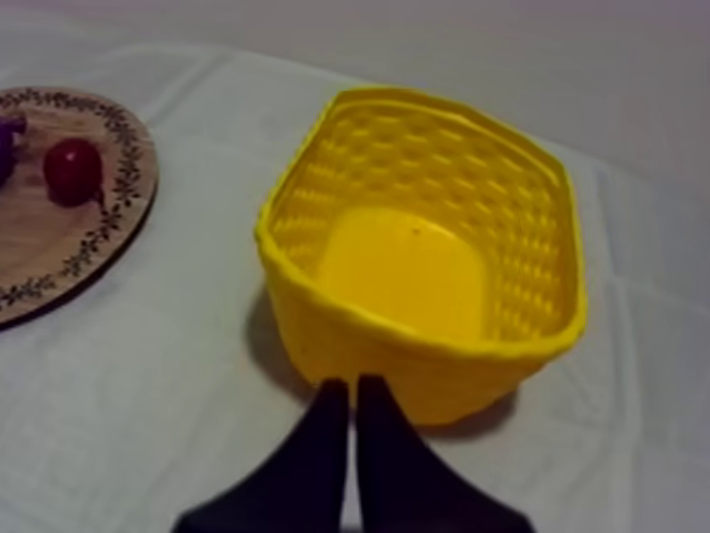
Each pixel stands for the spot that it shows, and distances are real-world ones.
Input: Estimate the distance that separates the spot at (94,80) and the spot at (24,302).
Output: 12.4 inches.
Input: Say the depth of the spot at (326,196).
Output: 15.6 inches.
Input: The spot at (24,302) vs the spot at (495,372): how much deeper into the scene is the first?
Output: 2.3 inches.
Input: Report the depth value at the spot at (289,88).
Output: 22.6 inches.
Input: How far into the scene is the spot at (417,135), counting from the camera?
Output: 16.2 inches.
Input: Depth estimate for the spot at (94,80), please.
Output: 20.5 inches.
